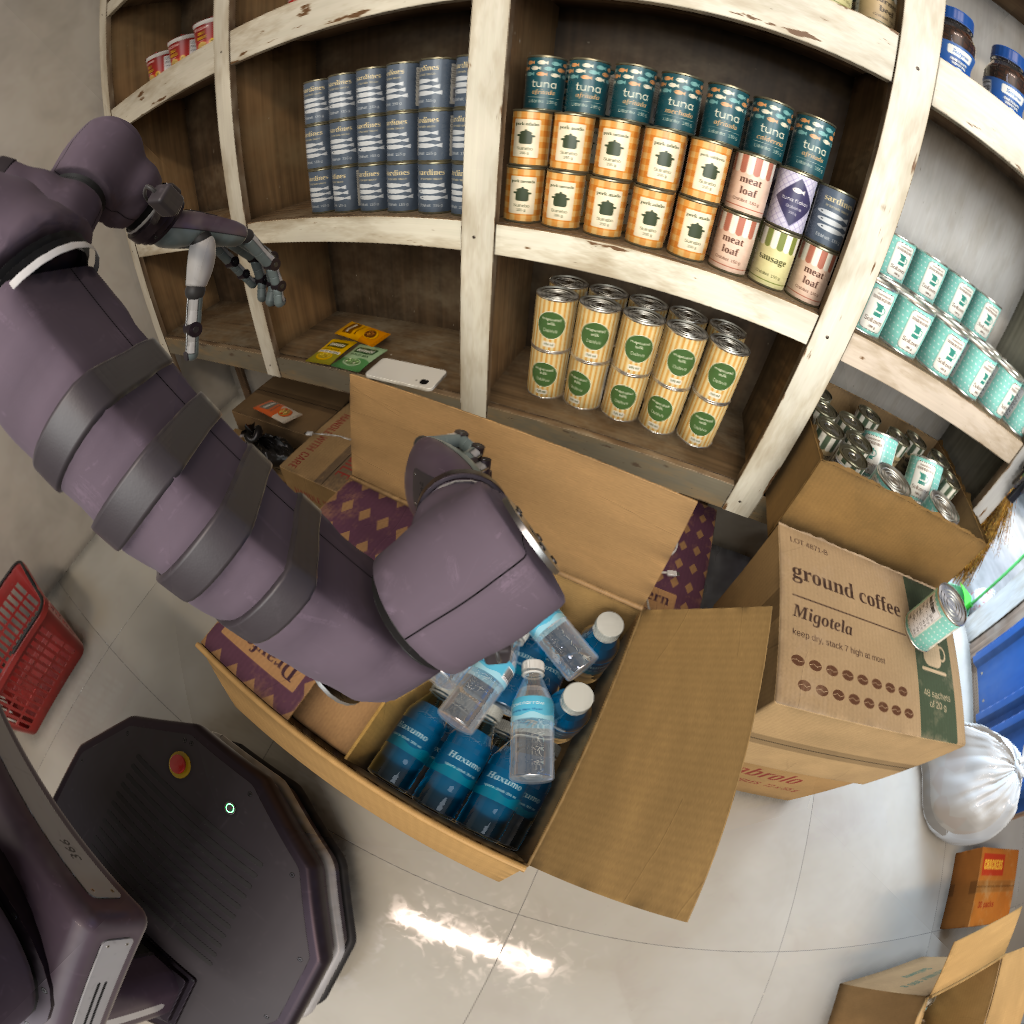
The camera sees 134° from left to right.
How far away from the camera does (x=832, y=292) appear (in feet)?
1.353

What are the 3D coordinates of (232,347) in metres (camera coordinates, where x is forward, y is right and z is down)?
(0.929, -0.733, -0.432)

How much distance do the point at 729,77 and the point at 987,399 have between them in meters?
0.670

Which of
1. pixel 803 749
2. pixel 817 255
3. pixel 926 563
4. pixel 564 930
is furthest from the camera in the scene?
pixel 564 930

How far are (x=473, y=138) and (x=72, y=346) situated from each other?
0.584 metres

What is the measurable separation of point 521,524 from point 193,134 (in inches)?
61.38

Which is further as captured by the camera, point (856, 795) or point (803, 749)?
point (856, 795)

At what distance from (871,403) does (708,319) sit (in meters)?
0.379

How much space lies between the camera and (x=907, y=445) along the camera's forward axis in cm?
55.7

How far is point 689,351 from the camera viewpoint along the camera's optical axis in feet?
2.078

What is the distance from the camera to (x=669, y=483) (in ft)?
2.477

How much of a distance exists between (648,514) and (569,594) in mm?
193

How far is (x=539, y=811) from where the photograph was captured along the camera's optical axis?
0.514 meters

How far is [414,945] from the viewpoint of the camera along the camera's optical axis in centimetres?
50.9

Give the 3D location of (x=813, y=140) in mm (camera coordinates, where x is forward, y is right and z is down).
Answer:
(311, 379, -468)

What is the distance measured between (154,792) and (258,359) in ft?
3.180

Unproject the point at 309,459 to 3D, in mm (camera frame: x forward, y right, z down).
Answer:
(986, -495, -128)

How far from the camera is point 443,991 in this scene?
44.5 centimetres

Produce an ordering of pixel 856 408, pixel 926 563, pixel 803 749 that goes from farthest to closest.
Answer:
pixel 856 408 → pixel 926 563 → pixel 803 749

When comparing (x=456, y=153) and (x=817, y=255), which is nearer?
(x=817, y=255)

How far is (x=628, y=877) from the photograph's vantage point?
30.0cm

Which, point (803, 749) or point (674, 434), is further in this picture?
point (674, 434)

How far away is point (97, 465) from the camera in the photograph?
9.6 centimetres
